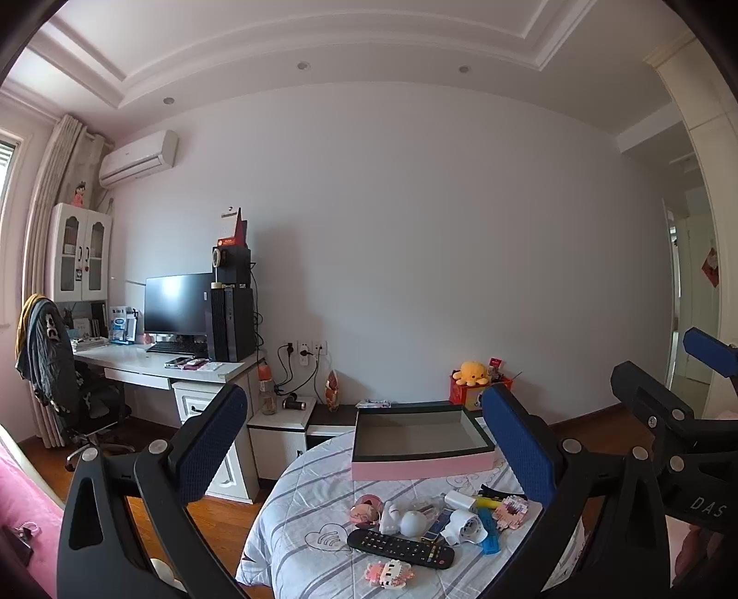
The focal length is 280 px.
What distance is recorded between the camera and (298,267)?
5.300 feet

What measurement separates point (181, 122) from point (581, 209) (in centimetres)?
323.7

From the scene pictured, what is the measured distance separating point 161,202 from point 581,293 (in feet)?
10.36

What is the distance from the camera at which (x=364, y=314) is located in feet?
5.32

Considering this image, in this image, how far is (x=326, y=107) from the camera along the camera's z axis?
1602mm

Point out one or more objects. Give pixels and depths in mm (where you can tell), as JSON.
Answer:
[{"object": "empty pink box", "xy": [422, 466], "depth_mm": 464}, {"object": "white charger", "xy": [461, 500], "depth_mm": 346}, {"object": "black remote", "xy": [400, 549]}, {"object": "blue bar", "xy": [489, 537]}, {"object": "office chair", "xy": [60, 369]}, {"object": "round table", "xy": [295, 512], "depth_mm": 364}]

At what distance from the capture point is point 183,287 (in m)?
1.46

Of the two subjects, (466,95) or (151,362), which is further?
(466,95)

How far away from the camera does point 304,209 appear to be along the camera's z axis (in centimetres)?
161.2

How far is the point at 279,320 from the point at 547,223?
1.90 m

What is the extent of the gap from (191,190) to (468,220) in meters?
1.88

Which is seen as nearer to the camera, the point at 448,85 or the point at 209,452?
the point at 209,452

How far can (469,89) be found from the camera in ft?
5.22

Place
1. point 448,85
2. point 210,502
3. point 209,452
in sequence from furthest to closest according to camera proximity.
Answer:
point 448,85 → point 210,502 → point 209,452

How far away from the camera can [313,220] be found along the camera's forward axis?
1.61 metres

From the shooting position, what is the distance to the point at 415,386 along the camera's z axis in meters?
1.63

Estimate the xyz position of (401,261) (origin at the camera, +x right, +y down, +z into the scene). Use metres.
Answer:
(0.224, -0.242, 1.619)

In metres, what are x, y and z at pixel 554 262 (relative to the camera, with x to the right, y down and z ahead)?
(1.324, -0.279, 1.624)
